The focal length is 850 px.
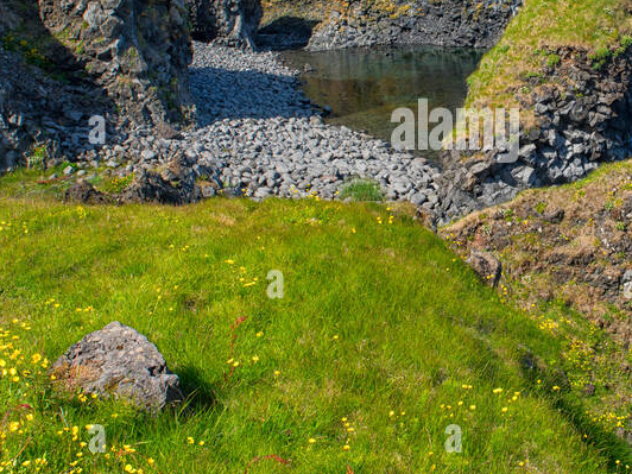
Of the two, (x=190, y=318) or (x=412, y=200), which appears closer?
(x=190, y=318)

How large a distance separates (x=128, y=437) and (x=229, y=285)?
5244mm

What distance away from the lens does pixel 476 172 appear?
3567cm

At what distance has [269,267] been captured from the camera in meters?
17.8

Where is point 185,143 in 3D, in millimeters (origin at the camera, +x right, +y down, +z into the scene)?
(-6204, -4658, 43233)

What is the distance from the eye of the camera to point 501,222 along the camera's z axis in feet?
75.0

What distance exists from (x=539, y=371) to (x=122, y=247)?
9.28 meters

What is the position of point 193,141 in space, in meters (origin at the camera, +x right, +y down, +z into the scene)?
(-5.93, -4.77, 43.66)

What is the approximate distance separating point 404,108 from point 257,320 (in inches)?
1620

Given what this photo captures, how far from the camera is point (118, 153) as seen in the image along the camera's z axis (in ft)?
132

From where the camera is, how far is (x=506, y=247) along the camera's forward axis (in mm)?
22569

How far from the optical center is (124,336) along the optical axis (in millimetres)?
13604

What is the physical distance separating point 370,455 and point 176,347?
4242 millimetres

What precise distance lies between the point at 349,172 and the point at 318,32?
32.5 metres

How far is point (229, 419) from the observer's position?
1269 centimetres

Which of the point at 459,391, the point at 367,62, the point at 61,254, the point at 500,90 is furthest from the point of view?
the point at 367,62

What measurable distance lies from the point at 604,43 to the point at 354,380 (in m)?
27.1

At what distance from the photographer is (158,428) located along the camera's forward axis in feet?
40.6

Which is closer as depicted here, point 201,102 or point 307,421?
point 307,421

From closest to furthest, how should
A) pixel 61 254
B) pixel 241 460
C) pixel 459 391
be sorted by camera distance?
pixel 241 460 → pixel 459 391 → pixel 61 254

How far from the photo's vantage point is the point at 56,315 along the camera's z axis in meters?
15.6

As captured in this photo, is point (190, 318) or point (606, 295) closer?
point (190, 318)

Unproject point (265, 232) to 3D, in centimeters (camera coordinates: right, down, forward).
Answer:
(-111, -13, 2032)
